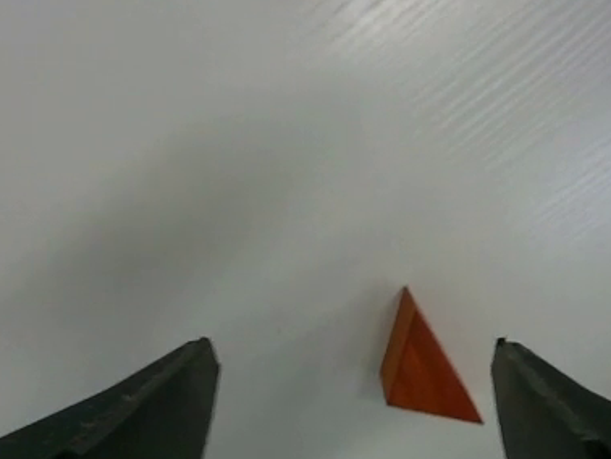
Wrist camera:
Determine the distance from the spot at pixel (7, 369) to the spot at pixel (188, 293). [inches] Answer: 3.2
is the spot at pixel (505, 128) closer than 6.3 inches to the camera
(Y/N) Answer: N
How far away from the viewer does the spot at pixel (188, 293) sit (inches)? Answer: 10.3
Looking at this photo, what's the depth of the spot at pixel (582, 118) (inches)? Answer: 9.5
Of the spot at pixel (537, 398) and the spot at pixel (199, 304), which one is farther from the camera? Answer: spot at pixel (199, 304)
Compute the norm of the vector from the spot at pixel (505, 128) to the spot at pixel (582, 118). [inches] Answer: 1.2
